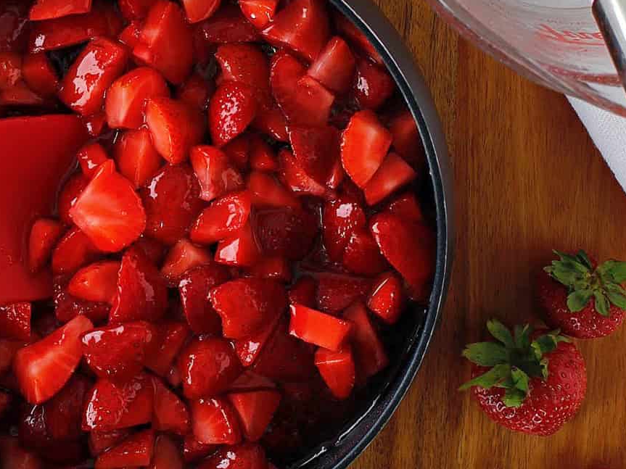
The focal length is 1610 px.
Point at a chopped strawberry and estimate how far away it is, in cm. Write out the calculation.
Location: (109, 211)
Opposite edges: (102, 165), (115, 250)
Apparent span = √((115 − 102)² + (250 − 165)²) = 86 px
Actual span ≈ 2.7 cm
Depth = focal length × actual span / apparent span = 1610 × 2.7 / 86 = 50.5 cm
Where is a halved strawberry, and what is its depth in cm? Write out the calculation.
Location: (406, 250)
Opposite edges: (384, 213), (426, 296)
Apparent span = √((426 − 384)² + (296 − 213)²) = 93 px
Actual span ≈ 2.8 cm
Depth = focal length × actual span / apparent span = 1610 × 2.8 / 93 = 48.5 cm
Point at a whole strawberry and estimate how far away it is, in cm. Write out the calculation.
Location: (526, 378)
Opposite edges: (468, 345), (579, 407)
Apparent span = √((579 − 468)² + (407 − 345)²) = 127 px
Actual span ≈ 4.0 cm
Depth = focal length × actual span / apparent span = 1610 × 4.0 / 127 = 50.7 cm
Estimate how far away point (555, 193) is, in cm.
52.2
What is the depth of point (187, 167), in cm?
50.7
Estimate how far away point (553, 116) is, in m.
0.522
